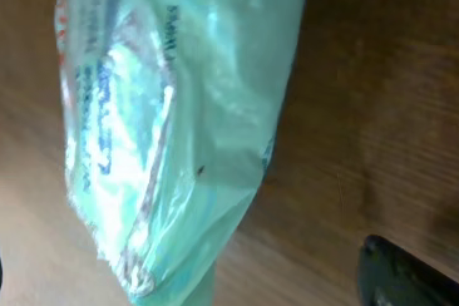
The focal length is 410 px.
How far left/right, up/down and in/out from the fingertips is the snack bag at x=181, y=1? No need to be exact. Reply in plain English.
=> 0 centimeters right, 6 centimeters up and 1 centimeter forward from the fingertips.
